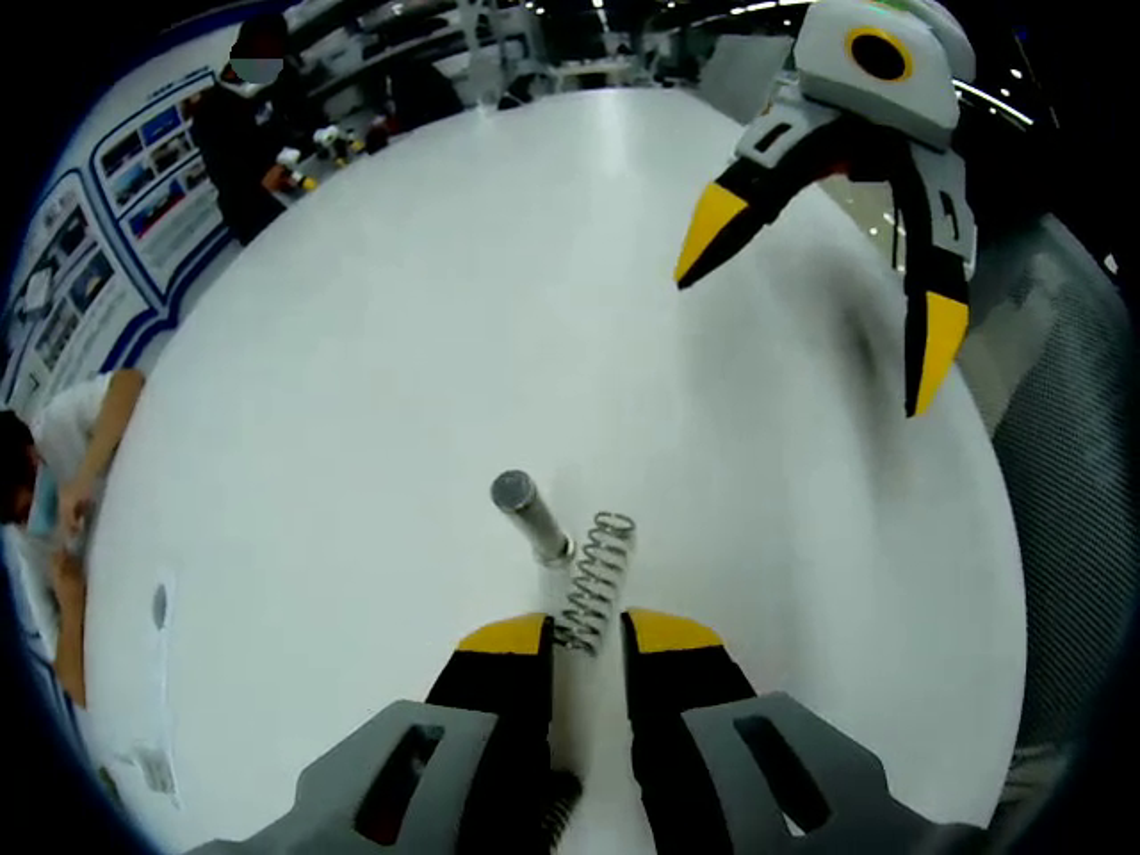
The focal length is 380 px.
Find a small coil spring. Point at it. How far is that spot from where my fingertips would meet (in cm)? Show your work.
Where the fingertips would meet: at (590, 613), depth ≈ 11.6 cm
Small coil spring: at (583, 618), depth ≈ 12.8 cm
Forward = object depth − fingertip depth = 12.8 − 11.6 = 1.2 cm
Right of the fingertips ≈ -0.2 cm
Down from the fingertips ≈ 0.9 cm
Straight-line distance = √(forward² + right² + down²) = √(1.2² + (-0.2)² + 0.9²) = 1.5 cm
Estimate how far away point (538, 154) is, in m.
0.423
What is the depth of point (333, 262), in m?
0.334
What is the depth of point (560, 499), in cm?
15.5
